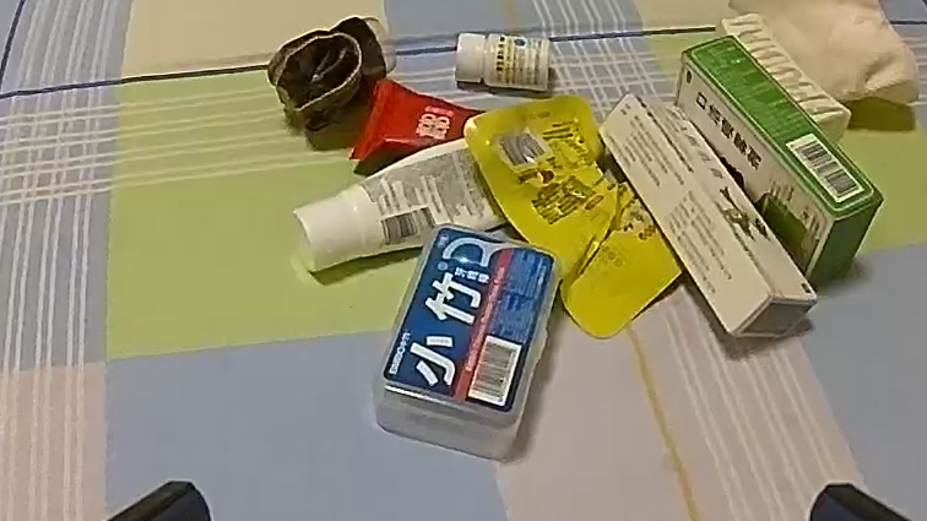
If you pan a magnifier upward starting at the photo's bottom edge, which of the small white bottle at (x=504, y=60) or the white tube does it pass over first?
the white tube
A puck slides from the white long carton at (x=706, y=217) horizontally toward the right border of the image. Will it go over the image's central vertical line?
no
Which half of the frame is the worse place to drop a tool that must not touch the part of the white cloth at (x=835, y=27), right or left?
right
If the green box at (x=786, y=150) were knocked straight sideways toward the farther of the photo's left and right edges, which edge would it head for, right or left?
left
